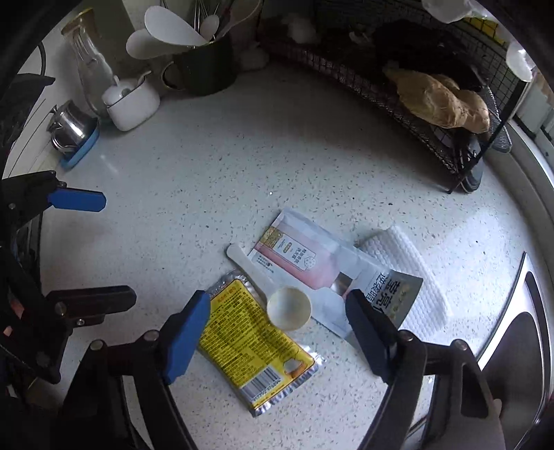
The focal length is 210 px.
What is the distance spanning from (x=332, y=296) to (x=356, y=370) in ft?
0.20

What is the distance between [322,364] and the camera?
123 millimetres

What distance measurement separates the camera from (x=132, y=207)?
0.622 feet

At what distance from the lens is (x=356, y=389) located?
115mm

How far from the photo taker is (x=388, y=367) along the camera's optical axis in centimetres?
5.9

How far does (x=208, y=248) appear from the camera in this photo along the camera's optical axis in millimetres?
164

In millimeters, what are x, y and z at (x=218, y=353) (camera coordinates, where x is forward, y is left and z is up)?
(127, 41, -82)

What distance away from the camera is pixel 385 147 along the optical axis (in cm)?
18.6

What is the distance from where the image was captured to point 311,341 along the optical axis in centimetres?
13.2

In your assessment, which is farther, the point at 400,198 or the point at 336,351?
the point at 400,198

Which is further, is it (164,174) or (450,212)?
(164,174)

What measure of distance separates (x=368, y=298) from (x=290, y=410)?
0.10m

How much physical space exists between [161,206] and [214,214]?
0.207 feet

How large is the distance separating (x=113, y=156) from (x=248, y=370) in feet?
1.11

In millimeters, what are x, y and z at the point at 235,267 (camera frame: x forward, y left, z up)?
(156, 32, -23)

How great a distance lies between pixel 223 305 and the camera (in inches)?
5.54

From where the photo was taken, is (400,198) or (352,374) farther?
(400,198)

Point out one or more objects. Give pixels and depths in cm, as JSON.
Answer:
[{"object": "yellow foil sachet", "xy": [256, 346], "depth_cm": 12.9}, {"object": "pink packet", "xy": [305, 263], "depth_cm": 15.1}, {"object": "speckled white countertop", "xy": [215, 180], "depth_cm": 18.7}, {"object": "white plastic scoop", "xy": [289, 308], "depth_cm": 13.5}]
